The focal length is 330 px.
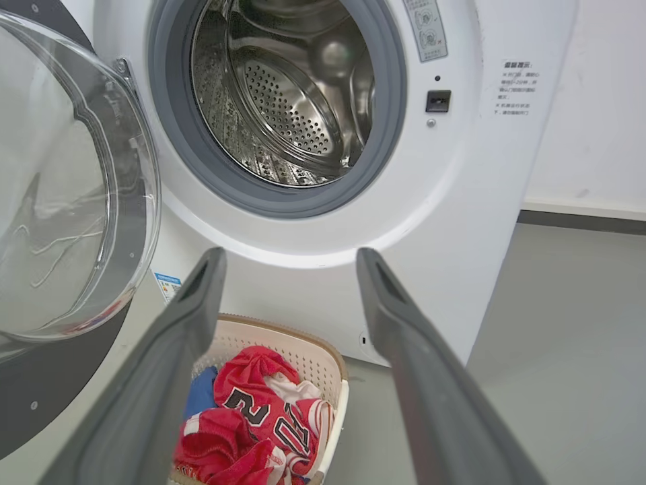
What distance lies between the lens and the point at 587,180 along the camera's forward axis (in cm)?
88.9

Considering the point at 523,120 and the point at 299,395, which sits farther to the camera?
the point at 299,395

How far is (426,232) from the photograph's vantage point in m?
0.42

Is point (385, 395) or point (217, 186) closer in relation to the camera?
point (217, 186)

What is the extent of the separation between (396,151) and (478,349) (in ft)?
1.52

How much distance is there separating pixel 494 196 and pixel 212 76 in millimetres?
616

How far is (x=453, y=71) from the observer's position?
330mm

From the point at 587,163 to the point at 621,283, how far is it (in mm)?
294

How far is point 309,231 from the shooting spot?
0.49 metres

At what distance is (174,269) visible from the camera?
0.62 m

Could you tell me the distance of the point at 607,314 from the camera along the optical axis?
725 millimetres

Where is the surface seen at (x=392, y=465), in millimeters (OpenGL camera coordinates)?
(102, -332, -508)

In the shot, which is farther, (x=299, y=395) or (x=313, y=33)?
(x=313, y=33)

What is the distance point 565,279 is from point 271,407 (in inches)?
28.65

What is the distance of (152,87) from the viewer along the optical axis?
0.43m

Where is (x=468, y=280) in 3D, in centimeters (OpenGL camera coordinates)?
(18.2, -4.8, -44.7)

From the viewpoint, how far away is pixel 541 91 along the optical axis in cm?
30.7
